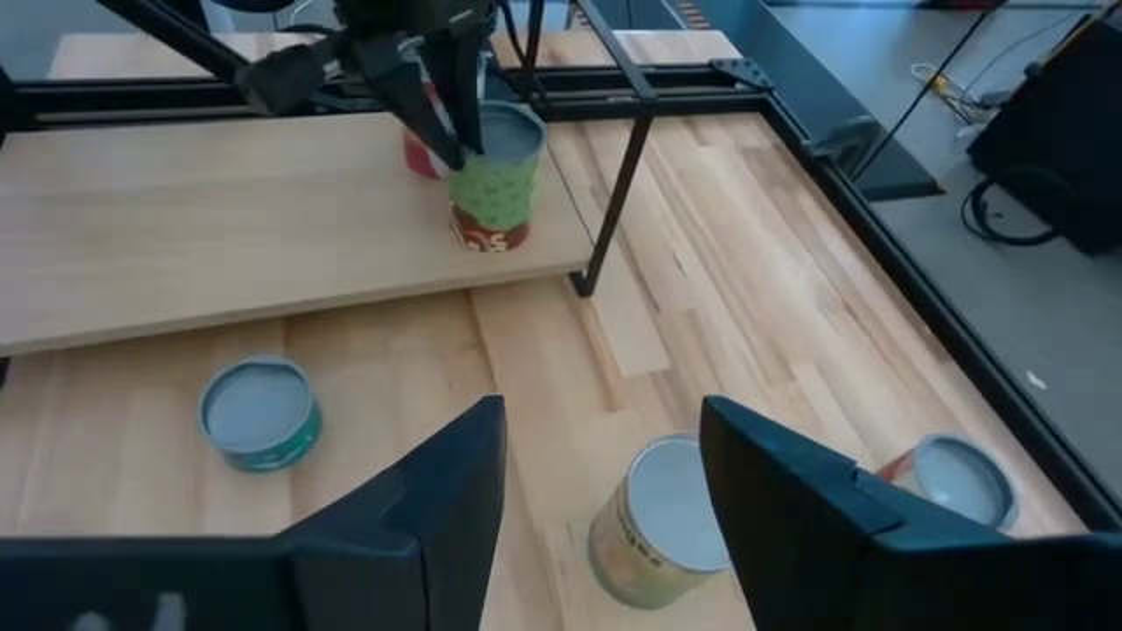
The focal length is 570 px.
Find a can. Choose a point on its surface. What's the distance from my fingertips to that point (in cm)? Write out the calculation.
Where the fingertips would meet: at (611, 417), depth ≈ 10.9 cm
Can: at (258, 409), depth ≈ 34.0 cm
Ahead = object depth - fingertip depth = 34.0 - 10.9 = 23.1 cm
Right of the fingertips ≈ -18.9 cm
Down from the fingertips ≈ 3.5 cm
Straight-line distance = sqrt(ahead^2 + right^2 + down^2) = sqrt(23.1^2 + (-18.9)^2 + 3.5^2) = 30.1 cm
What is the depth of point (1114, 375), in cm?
166.0
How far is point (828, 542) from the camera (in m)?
0.07
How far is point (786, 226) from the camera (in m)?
0.56
